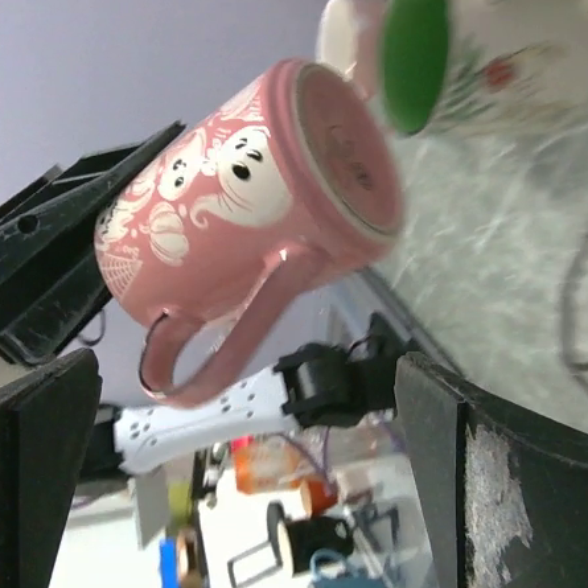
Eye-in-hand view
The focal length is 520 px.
<question>What side-to-side motion aligns the claw with the pale pink cup at <274, 198>?</question>
<answer>0.005 m to the right</answer>
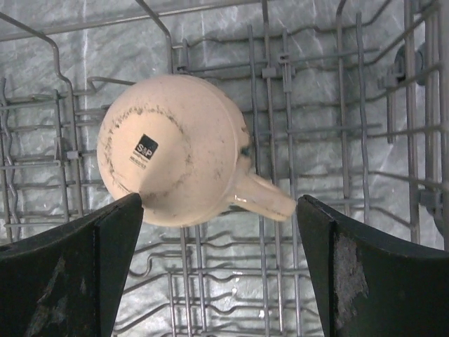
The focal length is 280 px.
<question>What side-to-side motion aligns the claw with the tan mug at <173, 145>?</question>
<answer>0.027 m to the left</answer>
